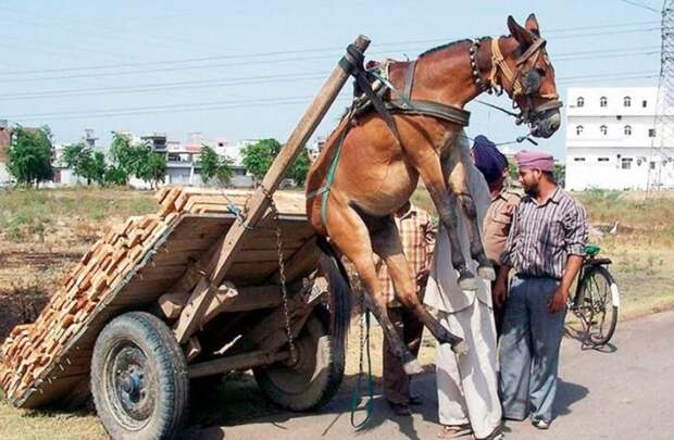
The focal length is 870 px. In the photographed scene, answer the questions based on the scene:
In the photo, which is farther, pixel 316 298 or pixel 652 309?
pixel 652 309

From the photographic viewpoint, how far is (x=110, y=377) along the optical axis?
6.10 metres

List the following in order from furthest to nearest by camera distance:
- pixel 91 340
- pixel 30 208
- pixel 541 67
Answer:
pixel 30 208
pixel 91 340
pixel 541 67

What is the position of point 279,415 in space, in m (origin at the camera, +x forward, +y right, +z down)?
(6.91, -0.46, 1.56)

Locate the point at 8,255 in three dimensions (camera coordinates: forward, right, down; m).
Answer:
(20.69, -7.85, 0.86)

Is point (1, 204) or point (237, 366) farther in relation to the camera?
point (1, 204)

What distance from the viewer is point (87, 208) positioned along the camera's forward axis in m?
42.6

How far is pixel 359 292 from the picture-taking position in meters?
6.38

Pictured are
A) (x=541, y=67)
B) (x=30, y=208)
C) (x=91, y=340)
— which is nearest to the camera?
(x=541, y=67)

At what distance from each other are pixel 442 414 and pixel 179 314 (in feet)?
6.47

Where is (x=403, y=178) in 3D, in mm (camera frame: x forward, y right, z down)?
(5258, 406, -251)

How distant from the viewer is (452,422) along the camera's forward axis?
19.9 feet

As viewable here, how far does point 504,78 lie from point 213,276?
2328 millimetres

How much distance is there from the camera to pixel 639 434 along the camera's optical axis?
20.0 feet

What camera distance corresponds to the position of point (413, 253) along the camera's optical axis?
680cm

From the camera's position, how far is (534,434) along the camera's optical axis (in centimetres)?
619

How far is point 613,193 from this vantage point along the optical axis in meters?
62.2

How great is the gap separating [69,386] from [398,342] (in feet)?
9.49

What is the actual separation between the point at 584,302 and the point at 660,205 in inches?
1503

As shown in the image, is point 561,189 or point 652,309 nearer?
point 561,189

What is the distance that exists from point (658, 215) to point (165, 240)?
119 feet

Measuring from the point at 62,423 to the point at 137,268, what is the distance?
5.87ft

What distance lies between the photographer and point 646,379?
769 cm
